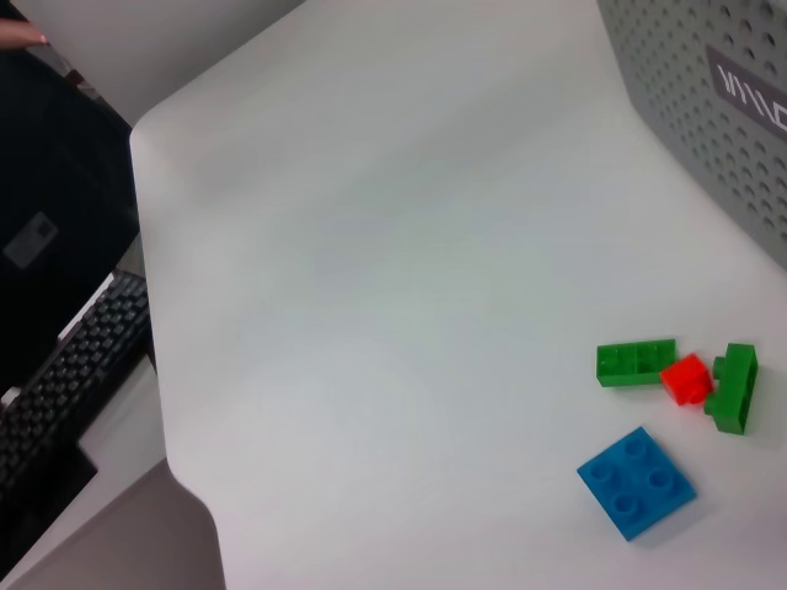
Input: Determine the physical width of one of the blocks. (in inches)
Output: The width across one of the blocks works out to 1.2 inches.
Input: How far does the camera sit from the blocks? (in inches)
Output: Relative to the camera, the blocks sit at a depth of 11.0 inches.
